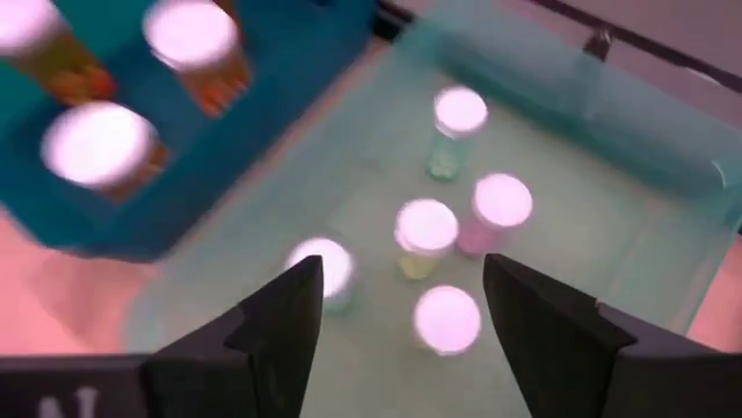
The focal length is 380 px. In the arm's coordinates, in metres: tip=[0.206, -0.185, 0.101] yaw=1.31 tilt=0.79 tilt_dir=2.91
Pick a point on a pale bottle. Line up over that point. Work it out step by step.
Pale bottle: pixel (449, 317)
Going straight down, the gripper lands at: (396, 325)
Error right in the picture ≈ 0.022 m
Error up in the picture ≈ -0.004 m
Picture right, in the arm's axes = (cos(yaw), sin(yaw)) = (cos(1.31), sin(1.31)) = (0.258, 0.966)
Picture up, in the arm's axes = (-sin(yaw), cos(yaw)) = (-0.966, 0.258)
Move = error right × picture right + error up × picture up = 0.022 × (0.258, 0.966) + (-0.004) × (-0.966, 0.258) = (0.010, 0.020) m
Goal = tip + move = (0.206, -0.185) + (0.010, 0.020) = (0.216, -0.165) m
Distance to move = √(0.010² + 0.020²) = 0.022 m
Lined up already (within 0.02 m)? 0.022 ≥ 0.02, so no
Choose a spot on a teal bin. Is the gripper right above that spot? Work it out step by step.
Teal bin: pixel (649, 197)
Going straight down, the gripper lands at: (396, 325)
Error right in the picture ≈ 0.160 m
Error up in the picture ≈ 0.076 m
Picture right, in the arm's axes = (cos(yaw), sin(yaw)) = (cos(1.31), sin(1.31)) = (0.258, 0.966)
Picture up, in the arm's axes = (-sin(yaw), cos(yaw)) = (-0.966, 0.258)
Move = error right × picture right + error up × picture up = 0.160 × (0.258, 0.966) + 0.076 × (-0.966, 0.258) = (-0.032, 0.174) m
Goal = tip + move = (0.206, -0.185) + (-0.032, 0.174) = (0.174, -0.011) m
Distance to move = √((-0.032)² + 0.174²) = 0.177 m
Lined up (within 0.02 m)? 0.177 ≥ 0.02, so no
